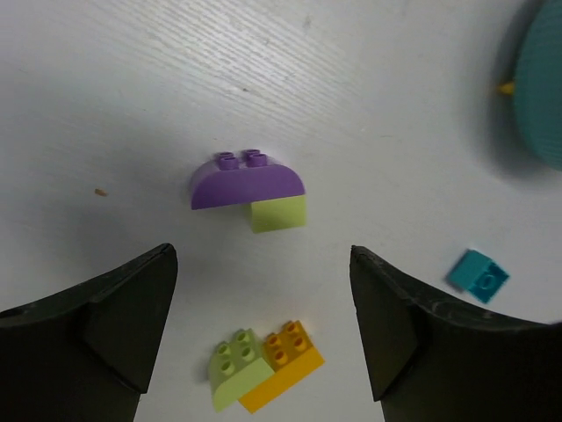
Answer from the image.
<question>In a coordinate system for this image where y increases upward, would the purple plastic brick at (229, 179) get a lower y value than the small teal brick at (477, 274)?
A: yes
B: no</question>
<answer>B</answer>
<question>Were the two exactly the same model, which would appear bigger in this gripper's view, the small teal brick at (477, 274) or the purple plastic brick at (229, 179)?
A: the purple plastic brick
B: the small teal brick</question>
<answer>A</answer>
<question>If a lamp at the camera lit two equally pale objects, which would get more light, the small teal brick at (477, 274) or the purple plastic brick at (229, 179)?
A: the small teal brick
B: the purple plastic brick</question>
<answer>B</answer>
<question>Suppose a straight sweep across the picture passes the lime green lego at (239, 367) and then the small teal brick at (477, 274). Does it end on the left or right side?
A: right
B: left</question>
<answer>A</answer>
<question>If this shot were displayed unmirrored, unlike a selfie preview, is the orange plastic brick at (293, 356) on the left or right of the small teal brick at (477, 274)?
A: right
B: left</question>
<answer>B</answer>
